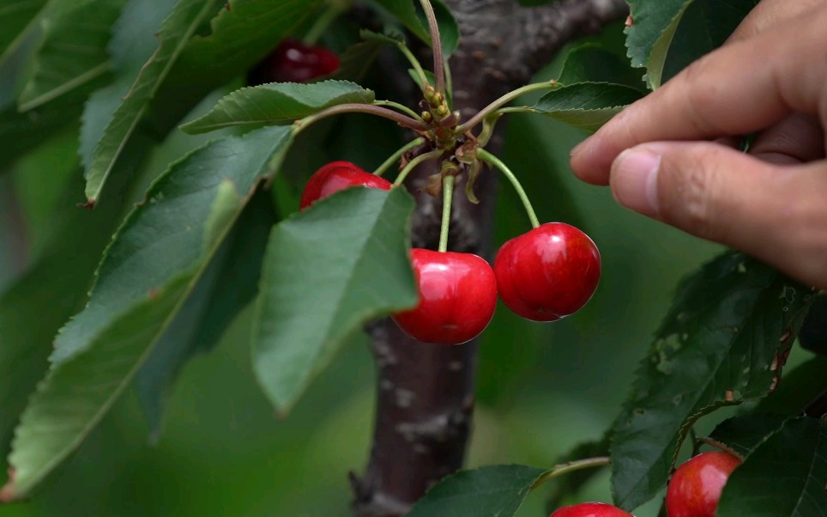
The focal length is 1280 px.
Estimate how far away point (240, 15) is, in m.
0.301
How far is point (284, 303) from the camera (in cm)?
22.4
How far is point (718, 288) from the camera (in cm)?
31.8
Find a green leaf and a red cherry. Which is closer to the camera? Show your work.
Green leaf: pixel (702, 366), depth ≈ 30.7 cm
Red cherry: pixel (547, 271), depth ≈ 27.7 cm
Depths: 27.7 < 30.7
Closer: red cherry
